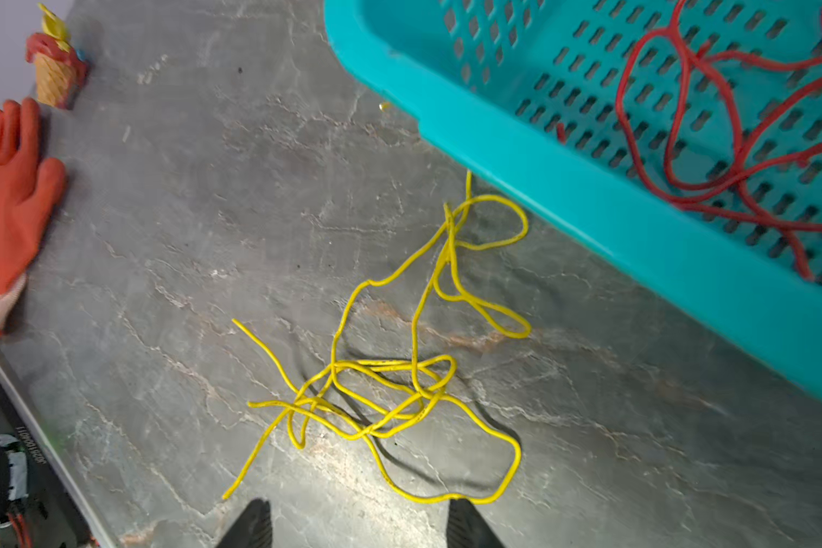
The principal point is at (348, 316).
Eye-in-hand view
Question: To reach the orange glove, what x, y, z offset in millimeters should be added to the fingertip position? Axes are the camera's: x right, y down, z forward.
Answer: (-314, -158, 243)

